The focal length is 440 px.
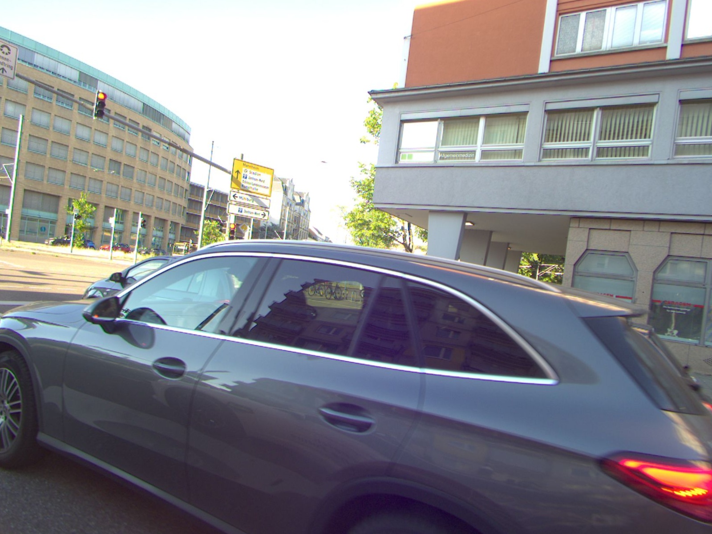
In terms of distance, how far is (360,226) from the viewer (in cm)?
2895

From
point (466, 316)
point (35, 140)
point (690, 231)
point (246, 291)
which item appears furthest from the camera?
point (35, 140)

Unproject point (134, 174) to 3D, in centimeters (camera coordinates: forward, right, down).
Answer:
(7286, -3684, -1469)

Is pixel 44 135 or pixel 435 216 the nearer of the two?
pixel 435 216

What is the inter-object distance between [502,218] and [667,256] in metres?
4.89

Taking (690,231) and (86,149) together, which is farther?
(86,149)

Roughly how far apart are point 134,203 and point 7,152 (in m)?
19.0

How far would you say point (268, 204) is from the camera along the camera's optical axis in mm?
21224

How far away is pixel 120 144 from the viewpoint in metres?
69.9

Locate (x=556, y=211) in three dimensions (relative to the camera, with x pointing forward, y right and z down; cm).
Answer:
(1352, 611, -163)

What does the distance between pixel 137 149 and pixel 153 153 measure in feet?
13.5

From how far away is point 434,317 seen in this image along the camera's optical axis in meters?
1.68

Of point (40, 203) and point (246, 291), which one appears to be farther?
point (40, 203)

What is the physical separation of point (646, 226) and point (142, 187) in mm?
77681

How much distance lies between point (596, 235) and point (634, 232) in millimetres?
940

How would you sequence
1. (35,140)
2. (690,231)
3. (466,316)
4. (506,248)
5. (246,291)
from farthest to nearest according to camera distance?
(35,140)
(506,248)
(690,231)
(246,291)
(466,316)

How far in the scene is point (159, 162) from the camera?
7846 centimetres

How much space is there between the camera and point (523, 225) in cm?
1626

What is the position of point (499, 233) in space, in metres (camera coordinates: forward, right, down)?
(19.15, 6.20, -1.39)

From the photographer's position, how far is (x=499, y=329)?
162 centimetres

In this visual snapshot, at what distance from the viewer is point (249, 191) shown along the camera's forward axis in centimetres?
2057

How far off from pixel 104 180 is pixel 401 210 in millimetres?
66383

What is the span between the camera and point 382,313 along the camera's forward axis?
1.86 meters
